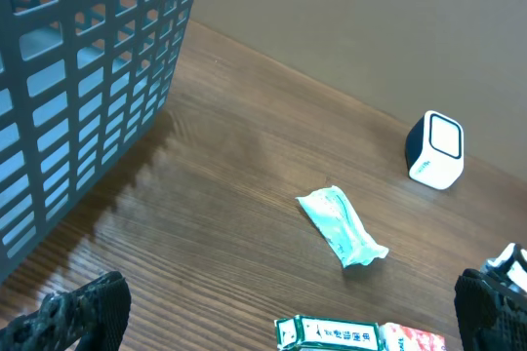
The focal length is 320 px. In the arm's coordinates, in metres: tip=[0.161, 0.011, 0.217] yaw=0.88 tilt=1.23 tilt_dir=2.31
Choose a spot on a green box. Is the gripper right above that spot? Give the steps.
Green box: pixel (333, 334)
Where the gripper would land: below the image
Gap right in the image ~ 0.126 m
Gap up in the image ~ 0.056 m
Image right, in the arm's axes = (cos(yaw), sin(yaw)) = (cos(0.88), sin(0.88)) = (0.637, 0.771)
Image up, in the arm's axes = (-sin(yaw), cos(yaw)) = (-0.771, 0.637)
Move = gap right * image right + gap up * image up = 0.126 * (0.637, 0.771) + 0.056 * (-0.771, 0.637) = (0.037, 0.133) m
Goal = tip + move = (0.161, 0.011) + (0.037, 0.133) = (0.198, 0.144) m
Length of the move = sqrt(0.037**2 + 0.133**2) = 0.138 m
Lined up (within 0.02 m)? 0.138 >= 0.02, so no
